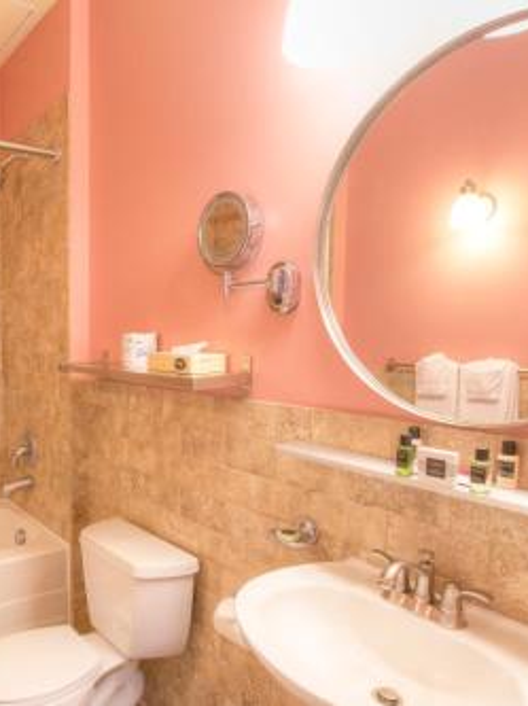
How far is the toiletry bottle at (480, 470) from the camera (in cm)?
88.4
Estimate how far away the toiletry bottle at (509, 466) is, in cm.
88.9
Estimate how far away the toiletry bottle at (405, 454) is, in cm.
96.2
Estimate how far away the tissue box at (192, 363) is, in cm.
140.4
